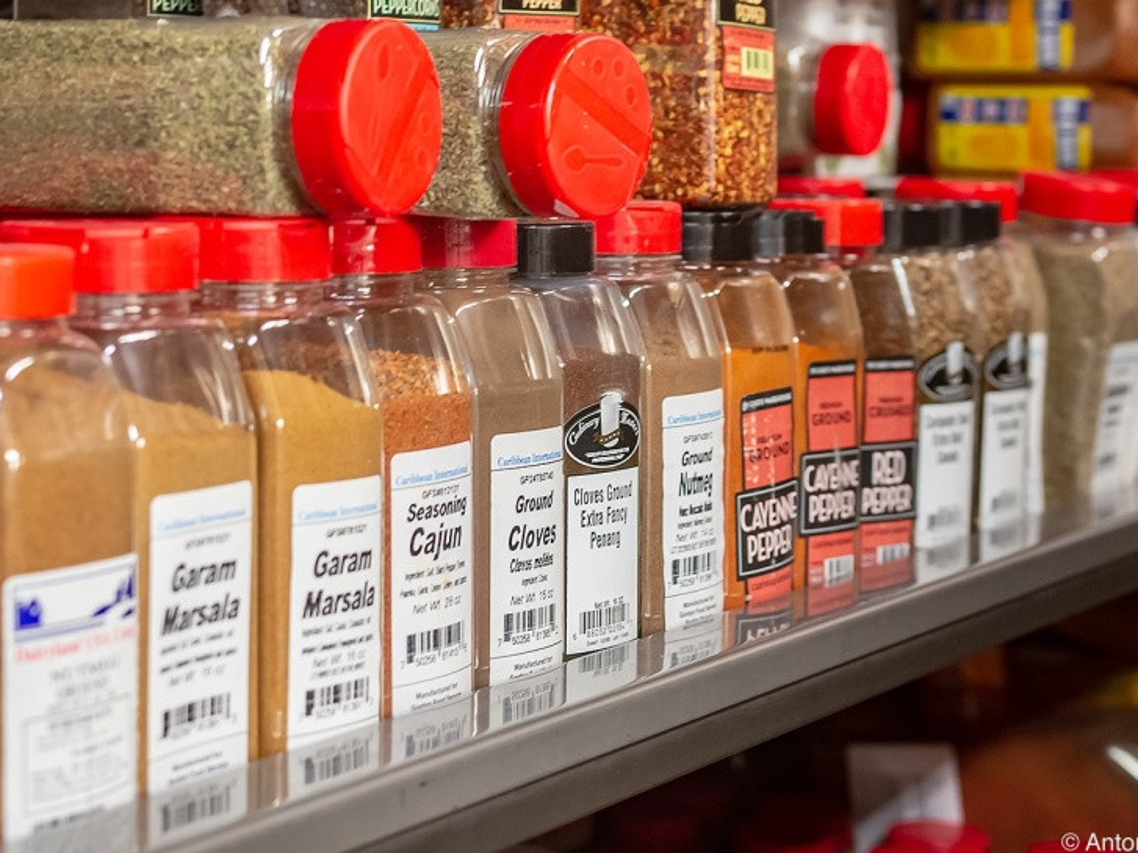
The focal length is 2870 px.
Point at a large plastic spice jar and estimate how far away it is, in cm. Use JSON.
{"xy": [130, 113], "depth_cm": 109.6}
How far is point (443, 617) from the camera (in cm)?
113.8
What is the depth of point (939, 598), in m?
1.413
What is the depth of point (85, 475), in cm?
97.4
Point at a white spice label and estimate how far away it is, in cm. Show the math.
Position in the image: (199, 636)
Opposite edges: (191, 778), (205, 489)
Size in pixels = √((205 − 191)² + (778 − 489)²) = 289 px
Actual size ≈ 10.4 cm
Distance = focal length × actual size / size in pixels = 2870 × 10.4 / 289 = 103.3 cm
